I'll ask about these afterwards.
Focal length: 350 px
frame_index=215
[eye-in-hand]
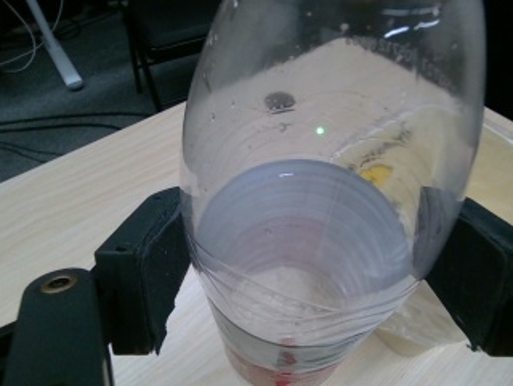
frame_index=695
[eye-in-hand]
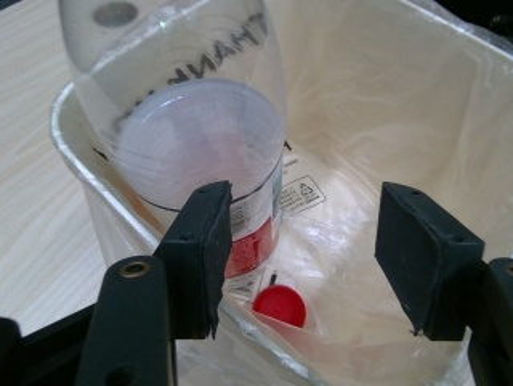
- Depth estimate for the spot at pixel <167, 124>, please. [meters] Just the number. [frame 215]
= 0.52
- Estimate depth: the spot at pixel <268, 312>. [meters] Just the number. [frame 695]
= 0.22
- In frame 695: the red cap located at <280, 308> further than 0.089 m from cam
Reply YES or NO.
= YES
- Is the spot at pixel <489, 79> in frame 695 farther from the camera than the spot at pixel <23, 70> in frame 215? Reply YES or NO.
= NO
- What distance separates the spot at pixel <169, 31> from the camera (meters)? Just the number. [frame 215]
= 1.09
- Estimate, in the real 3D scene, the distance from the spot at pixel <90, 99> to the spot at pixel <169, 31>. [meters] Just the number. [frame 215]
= 0.65
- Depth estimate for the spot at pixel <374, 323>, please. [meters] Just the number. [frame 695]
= 0.22
